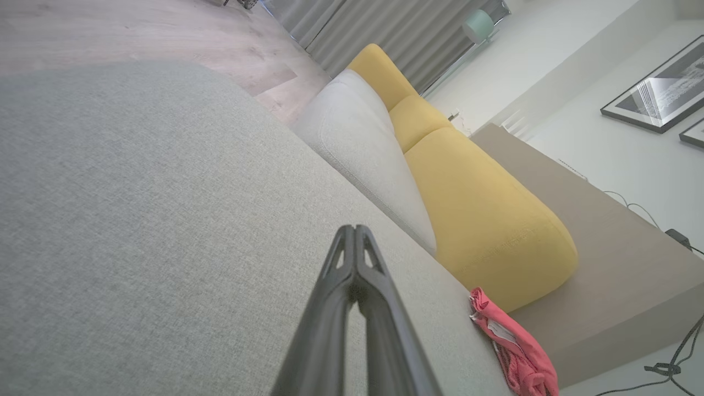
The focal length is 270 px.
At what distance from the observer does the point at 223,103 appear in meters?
0.38

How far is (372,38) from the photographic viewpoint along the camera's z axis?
336.9cm

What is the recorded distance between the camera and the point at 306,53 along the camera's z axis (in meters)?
3.28

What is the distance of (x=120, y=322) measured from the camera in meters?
0.15

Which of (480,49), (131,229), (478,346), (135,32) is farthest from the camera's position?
(480,49)

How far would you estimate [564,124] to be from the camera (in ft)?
5.53

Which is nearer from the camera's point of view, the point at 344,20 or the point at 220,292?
the point at 220,292

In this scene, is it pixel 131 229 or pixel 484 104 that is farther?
pixel 484 104

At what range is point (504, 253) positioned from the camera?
0.79 metres

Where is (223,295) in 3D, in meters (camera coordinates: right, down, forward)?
(-0.096, 0.079, 0.201)

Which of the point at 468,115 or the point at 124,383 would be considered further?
the point at 468,115

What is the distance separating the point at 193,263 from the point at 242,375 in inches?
3.44

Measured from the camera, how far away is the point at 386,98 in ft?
8.96

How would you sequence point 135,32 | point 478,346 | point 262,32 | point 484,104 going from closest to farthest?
1. point 478,346
2. point 135,32
3. point 484,104
4. point 262,32

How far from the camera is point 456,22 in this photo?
10.533 feet

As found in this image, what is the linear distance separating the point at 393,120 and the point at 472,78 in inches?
38.17

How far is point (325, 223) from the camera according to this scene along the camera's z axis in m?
0.35

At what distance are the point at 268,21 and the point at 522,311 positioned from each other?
3283 millimetres

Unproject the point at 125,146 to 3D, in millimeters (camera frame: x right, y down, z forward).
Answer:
(-190, -38, 220)

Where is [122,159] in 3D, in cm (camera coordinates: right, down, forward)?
(-18.3, -2.5, 21.1)

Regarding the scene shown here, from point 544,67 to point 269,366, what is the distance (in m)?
2.39

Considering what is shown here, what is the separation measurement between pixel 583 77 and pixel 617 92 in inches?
10.35

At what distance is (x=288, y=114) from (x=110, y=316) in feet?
5.02
